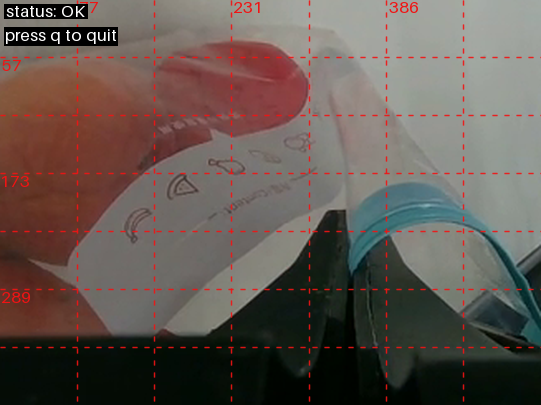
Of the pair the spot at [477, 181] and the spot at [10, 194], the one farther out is the spot at [477, 181].
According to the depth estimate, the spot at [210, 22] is 28.3 cm from the camera.
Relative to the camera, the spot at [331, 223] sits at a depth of 13.5 cm.
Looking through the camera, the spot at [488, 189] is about 46.5 cm away.
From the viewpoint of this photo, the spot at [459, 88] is 42.8 cm away.
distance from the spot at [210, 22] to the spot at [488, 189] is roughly 27.1 cm
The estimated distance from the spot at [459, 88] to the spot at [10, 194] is 29.8 cm.
